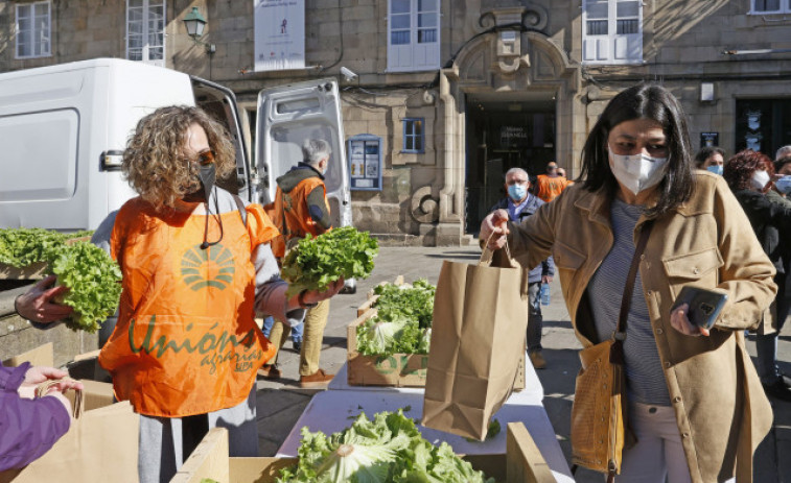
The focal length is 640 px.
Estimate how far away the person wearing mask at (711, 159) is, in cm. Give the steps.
Edges: (694, 161), (724, 161)
True span: about 26.6 cm
Apparent span = 724 - 694 = 30 px
Depth = focal length * true span / apparent span = 640 * 26.6 / 30 = 567.5 cm
